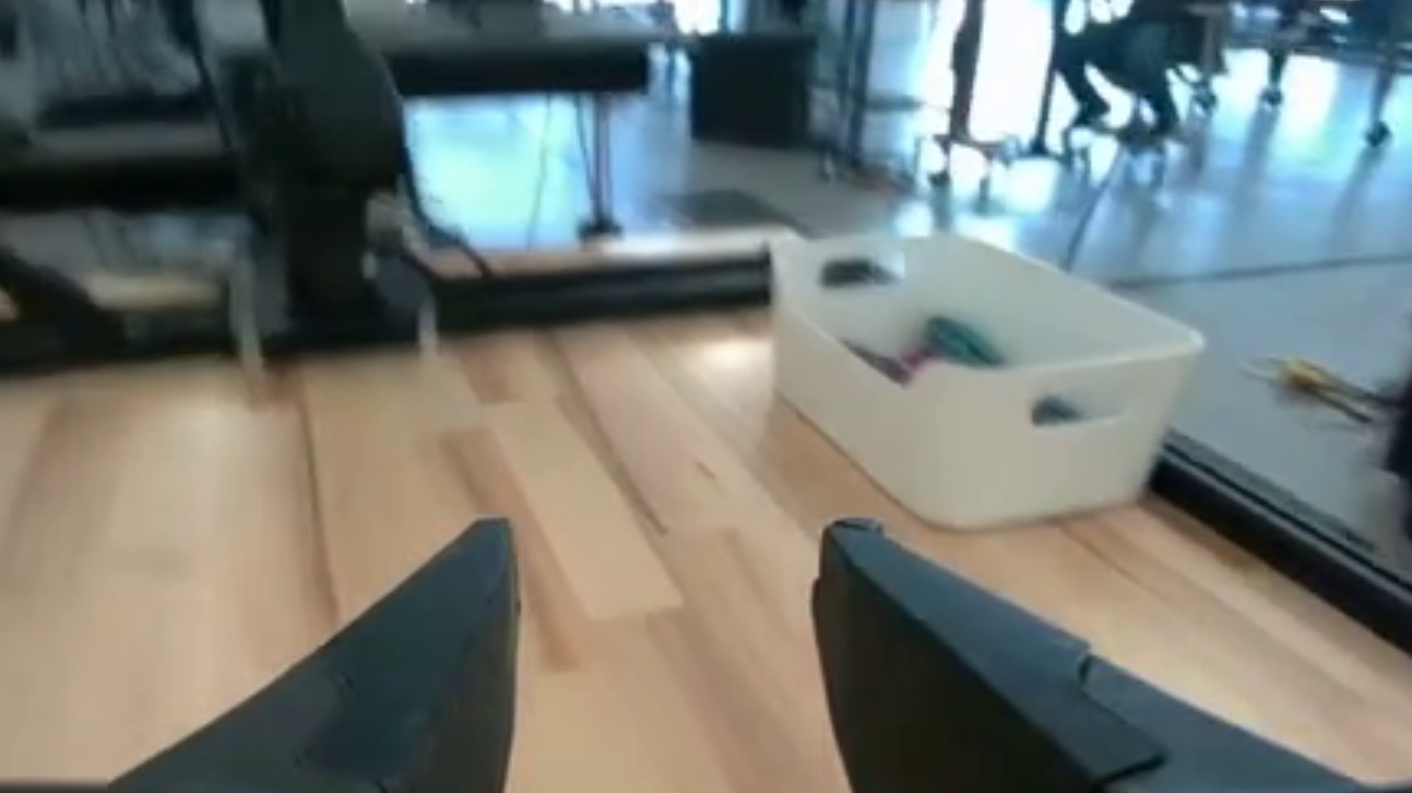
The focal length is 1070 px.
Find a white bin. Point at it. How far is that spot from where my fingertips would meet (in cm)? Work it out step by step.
Where the fingertips would meet: pixel (681, 556), depth: about 10.9 cm
White bin: pixel (984, 466), depth: about 46.3 cm
Forward = object depth - fingertip depth = 46.3 - 10.9 = 35.4 cm
Right of the fingertips: about 16.7 cm
Down from the fingertips: about 2.2 cm
Straight-line distance = sqrt(forward^2 + right^2 + down^2) = sqrt(35.4^2 + 16.7^2 + 2.2^2) = 39.2 cm
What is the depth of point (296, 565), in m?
0.442
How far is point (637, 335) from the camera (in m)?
0.683
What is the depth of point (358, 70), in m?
0.610
